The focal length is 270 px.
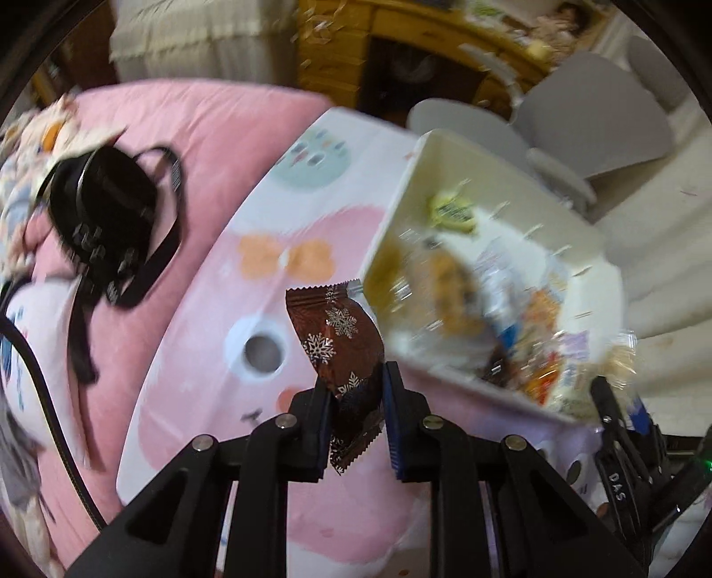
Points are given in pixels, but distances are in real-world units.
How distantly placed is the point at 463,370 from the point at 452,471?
0.154 metres

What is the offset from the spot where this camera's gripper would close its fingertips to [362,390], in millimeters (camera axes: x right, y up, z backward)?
(3, -1, 23)

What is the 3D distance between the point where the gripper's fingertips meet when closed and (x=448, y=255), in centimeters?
13.7

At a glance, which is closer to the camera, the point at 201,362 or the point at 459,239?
the point at 201,362

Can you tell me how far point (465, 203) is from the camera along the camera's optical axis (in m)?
0.311

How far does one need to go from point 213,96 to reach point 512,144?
91.0 centimetres

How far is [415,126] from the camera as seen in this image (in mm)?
650

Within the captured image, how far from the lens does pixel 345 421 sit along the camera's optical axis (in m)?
0.105

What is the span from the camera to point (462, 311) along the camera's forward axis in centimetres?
19.7

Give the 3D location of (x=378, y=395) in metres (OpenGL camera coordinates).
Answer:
(0.010, -0.040, -0.113)

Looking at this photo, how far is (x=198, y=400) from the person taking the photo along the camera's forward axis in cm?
23.3

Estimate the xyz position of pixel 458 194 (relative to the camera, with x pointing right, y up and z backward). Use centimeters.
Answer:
(13.5, 14.0, -31.9)

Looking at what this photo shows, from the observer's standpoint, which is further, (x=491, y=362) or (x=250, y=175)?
(x=250, y=175)

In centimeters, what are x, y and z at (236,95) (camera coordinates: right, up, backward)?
(-30.7, 53.8, -51.5)

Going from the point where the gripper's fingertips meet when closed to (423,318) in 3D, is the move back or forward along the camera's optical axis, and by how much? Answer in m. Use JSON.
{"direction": "forward", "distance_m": 0.057}

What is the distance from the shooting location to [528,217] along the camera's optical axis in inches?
11.53

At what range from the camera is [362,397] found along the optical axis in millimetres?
107

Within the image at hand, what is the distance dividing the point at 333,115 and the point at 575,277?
0.452 metres

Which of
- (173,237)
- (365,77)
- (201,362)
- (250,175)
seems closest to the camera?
(201,362)

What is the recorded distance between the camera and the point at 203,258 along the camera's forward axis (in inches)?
16.54

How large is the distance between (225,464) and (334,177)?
1.077 ft

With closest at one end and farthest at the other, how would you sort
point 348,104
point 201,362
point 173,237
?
point 201,362 < point 173,237 < point 348,104

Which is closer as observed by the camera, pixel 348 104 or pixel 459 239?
pixel 459 239

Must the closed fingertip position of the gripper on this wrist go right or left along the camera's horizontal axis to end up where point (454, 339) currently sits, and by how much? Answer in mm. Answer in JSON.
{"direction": "right", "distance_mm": 70}

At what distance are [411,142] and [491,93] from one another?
841 mm

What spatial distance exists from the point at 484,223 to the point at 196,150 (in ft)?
1.932

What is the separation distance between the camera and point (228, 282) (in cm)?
27.0
